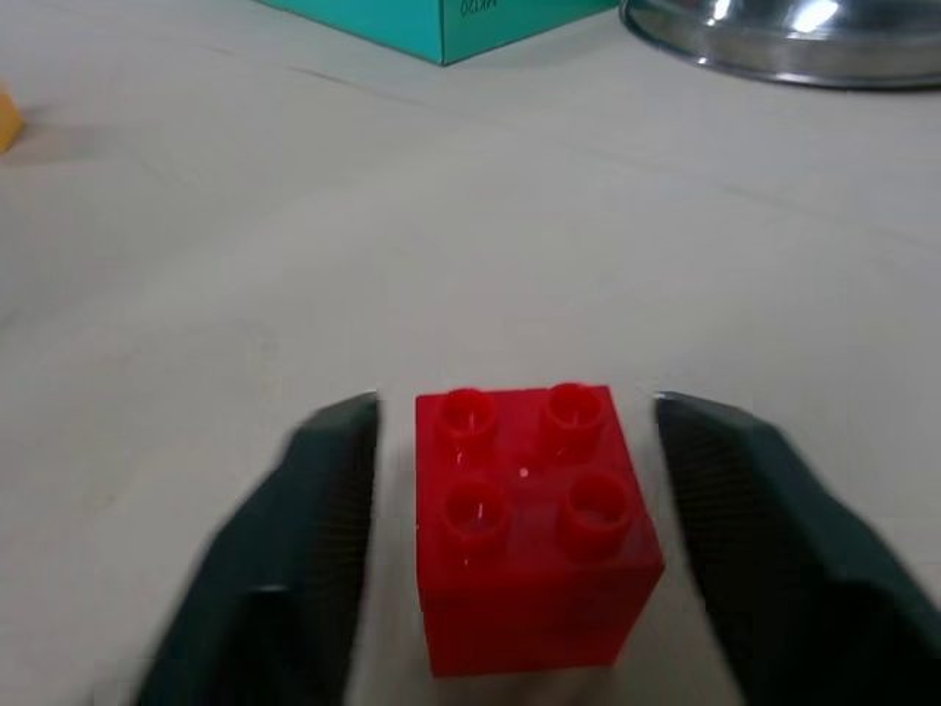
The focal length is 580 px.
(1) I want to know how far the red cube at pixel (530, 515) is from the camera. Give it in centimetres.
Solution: 8.2
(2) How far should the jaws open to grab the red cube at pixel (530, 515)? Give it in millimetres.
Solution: 32
